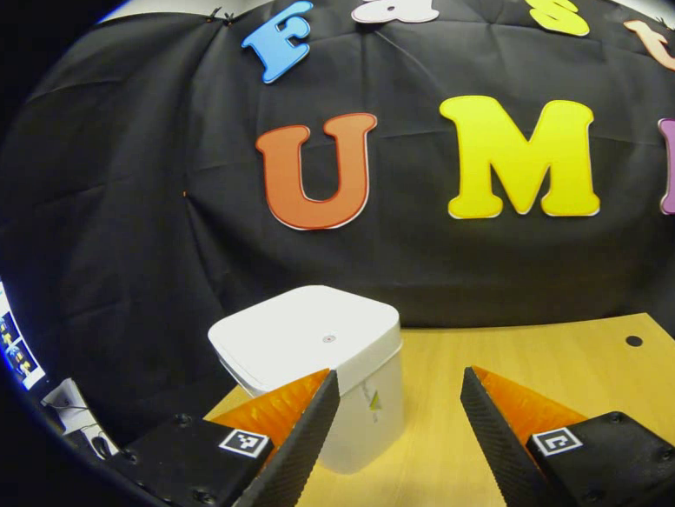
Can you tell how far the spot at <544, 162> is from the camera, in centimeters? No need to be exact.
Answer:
It's 41 centimeters away.
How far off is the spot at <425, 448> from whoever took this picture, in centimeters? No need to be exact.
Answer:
Close to 34 centimeters.
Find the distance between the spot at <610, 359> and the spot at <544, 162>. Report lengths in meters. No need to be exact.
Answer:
Close to 0.53 meters.
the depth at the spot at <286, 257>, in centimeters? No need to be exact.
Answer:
The spot at <286, 257> sits about 70 centimeters away.
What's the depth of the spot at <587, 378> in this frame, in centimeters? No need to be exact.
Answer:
It's 34 centimeters away.
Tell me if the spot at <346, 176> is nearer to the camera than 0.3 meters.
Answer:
no
